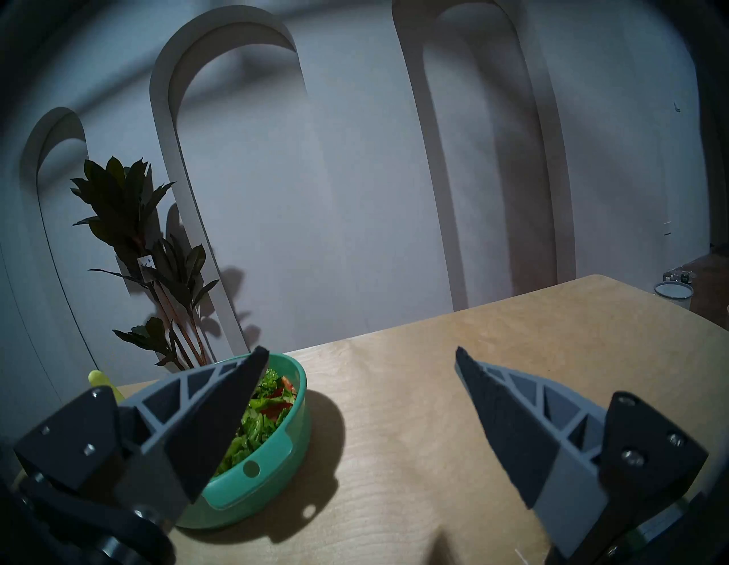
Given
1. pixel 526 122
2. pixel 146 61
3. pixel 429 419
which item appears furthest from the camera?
pixel 526 122

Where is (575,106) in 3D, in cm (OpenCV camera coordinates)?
(119.8, -98.6, 127.7)

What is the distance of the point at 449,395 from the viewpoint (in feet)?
1.091

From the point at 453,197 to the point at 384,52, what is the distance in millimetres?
840

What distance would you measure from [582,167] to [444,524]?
186.7 cm

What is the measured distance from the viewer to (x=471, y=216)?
1.612 metres

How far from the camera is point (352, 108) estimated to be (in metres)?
1.265

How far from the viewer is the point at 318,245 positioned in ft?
5.262

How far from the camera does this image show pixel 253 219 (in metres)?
1.559

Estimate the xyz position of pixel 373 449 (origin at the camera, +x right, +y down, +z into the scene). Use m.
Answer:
(0.013, 0.178, 0.285)

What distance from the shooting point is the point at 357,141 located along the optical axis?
1306mm

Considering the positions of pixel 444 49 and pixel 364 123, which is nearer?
pixel 364 123

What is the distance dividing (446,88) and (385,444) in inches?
69.33

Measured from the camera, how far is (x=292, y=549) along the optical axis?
0.193 m

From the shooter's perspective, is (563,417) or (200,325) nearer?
(563,417)

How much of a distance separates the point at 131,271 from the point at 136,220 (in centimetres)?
26.2

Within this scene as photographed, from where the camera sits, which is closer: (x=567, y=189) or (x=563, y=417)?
(x=563, y=417)

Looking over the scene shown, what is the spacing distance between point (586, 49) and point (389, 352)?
2094 millimetres

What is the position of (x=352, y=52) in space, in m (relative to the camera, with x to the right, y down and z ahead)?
(-0.043, -1.108, 1.193)

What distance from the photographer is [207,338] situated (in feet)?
4.993

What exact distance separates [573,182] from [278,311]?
1.888 meters

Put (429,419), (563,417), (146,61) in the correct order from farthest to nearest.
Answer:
(146,61)
(429,419)
(563,417)

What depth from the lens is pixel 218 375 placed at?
0.083 meters
